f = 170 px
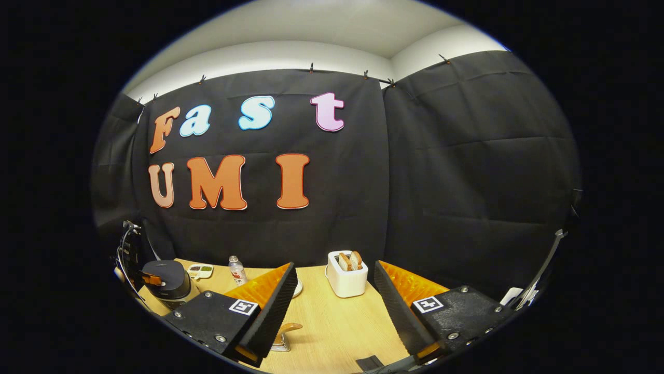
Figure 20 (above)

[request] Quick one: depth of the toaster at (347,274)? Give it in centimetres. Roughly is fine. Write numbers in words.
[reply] Fifty-one centimetres.
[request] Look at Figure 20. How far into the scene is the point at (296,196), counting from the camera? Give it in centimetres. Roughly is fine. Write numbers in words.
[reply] Eighty-two centimetres.
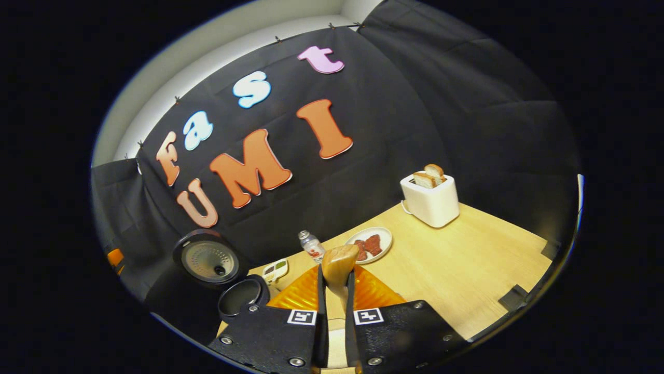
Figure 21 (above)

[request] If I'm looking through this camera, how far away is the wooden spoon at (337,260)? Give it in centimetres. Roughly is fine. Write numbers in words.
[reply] Ten centimetres.
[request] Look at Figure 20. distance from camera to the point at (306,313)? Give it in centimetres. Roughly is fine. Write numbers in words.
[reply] Forty-four centimetres.
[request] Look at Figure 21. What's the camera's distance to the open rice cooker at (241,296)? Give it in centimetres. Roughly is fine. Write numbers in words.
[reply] Thirty-nine centimetres.
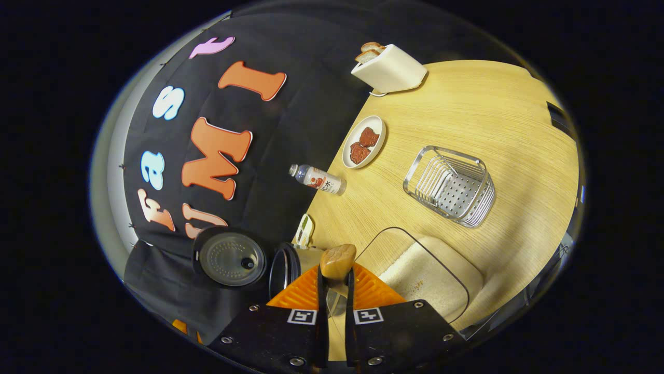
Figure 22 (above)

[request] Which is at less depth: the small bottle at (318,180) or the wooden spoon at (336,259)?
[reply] The wooden spoon.
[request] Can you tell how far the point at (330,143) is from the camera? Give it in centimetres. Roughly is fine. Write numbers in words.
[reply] Seventy-four centimetres.
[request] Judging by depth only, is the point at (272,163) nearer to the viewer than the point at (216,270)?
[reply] No.
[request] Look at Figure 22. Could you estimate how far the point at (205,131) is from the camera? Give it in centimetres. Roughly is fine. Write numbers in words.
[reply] Fifty-two centimetres.
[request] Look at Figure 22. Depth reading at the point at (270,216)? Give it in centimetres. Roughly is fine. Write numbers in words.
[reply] Eighty-three centimetres.
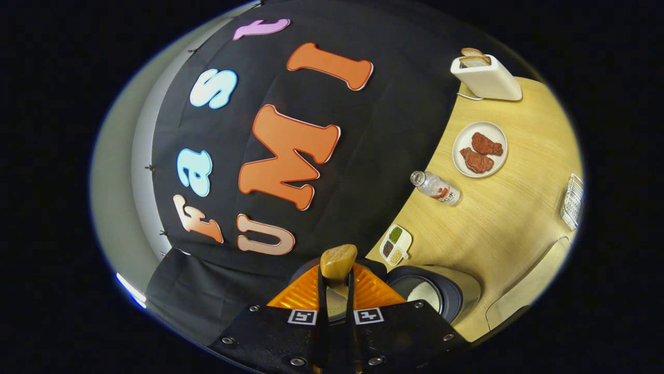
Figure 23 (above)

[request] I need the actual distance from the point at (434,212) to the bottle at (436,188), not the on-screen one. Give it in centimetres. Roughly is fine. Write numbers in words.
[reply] Nineteen centimetres.
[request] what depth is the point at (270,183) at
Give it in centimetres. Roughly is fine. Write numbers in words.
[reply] Sixty centimetres.
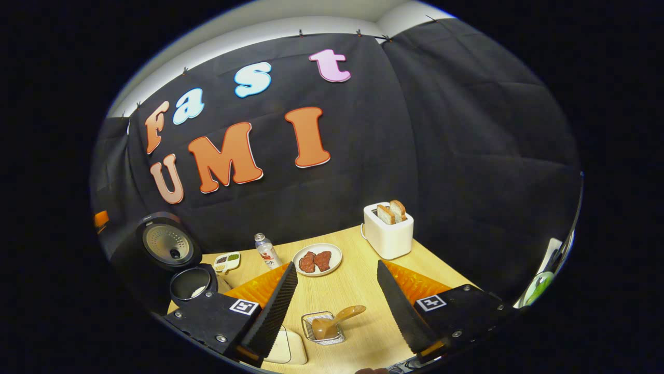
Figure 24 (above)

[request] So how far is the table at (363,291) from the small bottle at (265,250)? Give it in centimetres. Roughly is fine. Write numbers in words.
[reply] Thirty-eight centimetres.
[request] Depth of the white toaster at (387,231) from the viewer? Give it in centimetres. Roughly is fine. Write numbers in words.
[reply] Forty-nine centimetres.
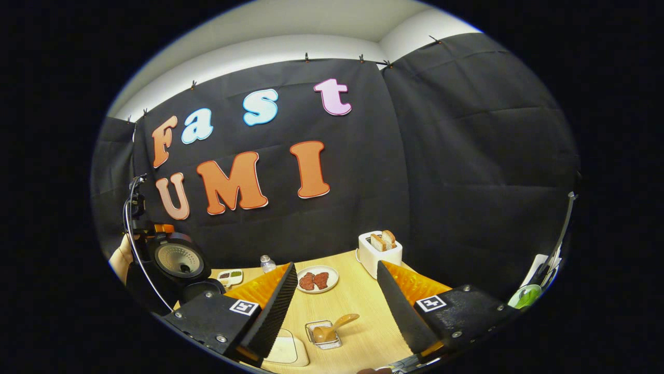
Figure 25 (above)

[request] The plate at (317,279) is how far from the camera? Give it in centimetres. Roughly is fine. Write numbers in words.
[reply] Sixty-three centimetres.
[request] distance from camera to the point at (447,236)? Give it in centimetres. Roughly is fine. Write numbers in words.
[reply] Sixty-nine centimetres.
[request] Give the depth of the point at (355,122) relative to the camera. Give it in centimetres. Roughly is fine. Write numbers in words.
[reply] Eighty-three centimetres.
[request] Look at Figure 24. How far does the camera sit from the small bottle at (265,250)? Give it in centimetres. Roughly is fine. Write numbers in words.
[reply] Fifty-three centimetres.
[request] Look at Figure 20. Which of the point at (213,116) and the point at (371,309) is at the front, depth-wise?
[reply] The point at (371,309).
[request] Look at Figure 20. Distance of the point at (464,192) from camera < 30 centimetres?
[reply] No.
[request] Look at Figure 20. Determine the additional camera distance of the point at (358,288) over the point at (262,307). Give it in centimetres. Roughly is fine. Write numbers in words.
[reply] Forty-five centimetres.
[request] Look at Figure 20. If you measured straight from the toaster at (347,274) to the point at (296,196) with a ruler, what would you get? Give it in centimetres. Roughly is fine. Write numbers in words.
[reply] Forty-nine centimetres.
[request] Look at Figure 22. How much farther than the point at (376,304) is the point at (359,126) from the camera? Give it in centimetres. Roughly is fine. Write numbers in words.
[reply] Forty-nine centimetres.
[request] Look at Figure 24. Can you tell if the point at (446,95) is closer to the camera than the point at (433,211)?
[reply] Yes.
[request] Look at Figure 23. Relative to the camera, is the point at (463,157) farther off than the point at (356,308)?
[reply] Yes.
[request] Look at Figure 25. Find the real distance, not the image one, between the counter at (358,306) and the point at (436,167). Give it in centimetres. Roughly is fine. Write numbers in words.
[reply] Seventy-nine centimetres.
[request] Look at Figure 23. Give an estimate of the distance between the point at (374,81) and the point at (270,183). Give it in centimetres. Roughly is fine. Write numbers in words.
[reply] Fifty-eight centimetres.
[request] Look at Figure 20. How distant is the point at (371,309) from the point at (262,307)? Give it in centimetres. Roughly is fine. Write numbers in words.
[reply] Fifty-eight centimetres.
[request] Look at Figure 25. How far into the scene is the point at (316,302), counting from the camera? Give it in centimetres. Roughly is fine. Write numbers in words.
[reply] Fifty centimetres.
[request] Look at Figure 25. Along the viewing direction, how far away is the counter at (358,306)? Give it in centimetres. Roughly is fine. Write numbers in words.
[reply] Forty-four centimetres.
